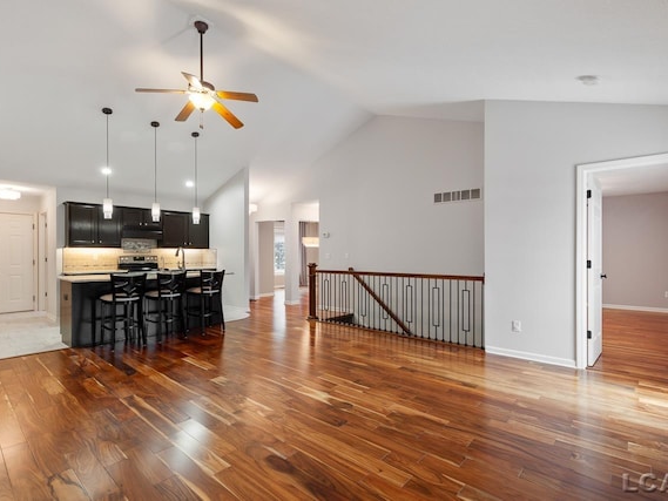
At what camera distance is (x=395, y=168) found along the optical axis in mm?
6995

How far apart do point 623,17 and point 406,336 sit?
4333 mm

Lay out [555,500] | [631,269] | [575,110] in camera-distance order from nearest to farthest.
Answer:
[555,500]
[575,110]
[631,269]

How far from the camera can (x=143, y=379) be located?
3614 mm

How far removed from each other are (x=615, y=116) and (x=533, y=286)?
196 cm

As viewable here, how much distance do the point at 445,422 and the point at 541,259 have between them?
246 centimetres

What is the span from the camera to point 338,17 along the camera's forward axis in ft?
10.0

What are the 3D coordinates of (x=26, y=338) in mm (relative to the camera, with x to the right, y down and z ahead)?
(-4669, 1336, 5401)

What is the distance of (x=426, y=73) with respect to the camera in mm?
3909

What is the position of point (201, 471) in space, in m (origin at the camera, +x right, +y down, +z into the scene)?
(-0.78, 1.30, 2.10)

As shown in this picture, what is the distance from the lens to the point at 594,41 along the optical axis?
2.53 m

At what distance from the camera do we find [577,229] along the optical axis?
3.95 m

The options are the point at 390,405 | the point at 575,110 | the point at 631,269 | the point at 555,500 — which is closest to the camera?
the point at 555,500

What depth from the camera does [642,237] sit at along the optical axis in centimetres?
768

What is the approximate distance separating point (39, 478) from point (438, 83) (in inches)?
191

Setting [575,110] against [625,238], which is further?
[625,238]

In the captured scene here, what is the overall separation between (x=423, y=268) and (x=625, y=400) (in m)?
3.70

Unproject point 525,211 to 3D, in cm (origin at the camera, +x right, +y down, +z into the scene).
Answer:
(226, -46, 427)

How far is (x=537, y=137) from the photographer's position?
13.7 feet

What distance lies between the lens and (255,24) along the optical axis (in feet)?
12.5

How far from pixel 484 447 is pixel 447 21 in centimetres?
303

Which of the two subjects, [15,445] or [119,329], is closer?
[15,445]

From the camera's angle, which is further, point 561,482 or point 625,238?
point 625,238
